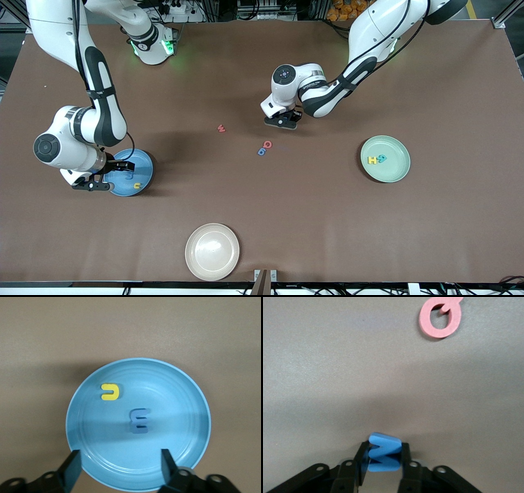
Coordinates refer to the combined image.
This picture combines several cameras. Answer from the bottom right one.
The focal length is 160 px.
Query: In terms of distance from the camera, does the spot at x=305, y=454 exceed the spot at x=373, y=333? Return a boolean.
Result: True
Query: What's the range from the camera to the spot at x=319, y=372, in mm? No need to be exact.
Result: 145
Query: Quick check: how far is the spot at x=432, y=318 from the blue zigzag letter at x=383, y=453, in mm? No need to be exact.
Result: 128
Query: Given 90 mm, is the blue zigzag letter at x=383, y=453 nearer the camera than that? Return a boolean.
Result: False
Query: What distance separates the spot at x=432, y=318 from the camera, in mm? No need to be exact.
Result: 132
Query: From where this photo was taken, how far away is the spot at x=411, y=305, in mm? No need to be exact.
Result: 131
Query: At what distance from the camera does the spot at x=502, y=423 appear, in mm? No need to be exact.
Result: 145
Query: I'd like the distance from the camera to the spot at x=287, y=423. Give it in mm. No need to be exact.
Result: 157
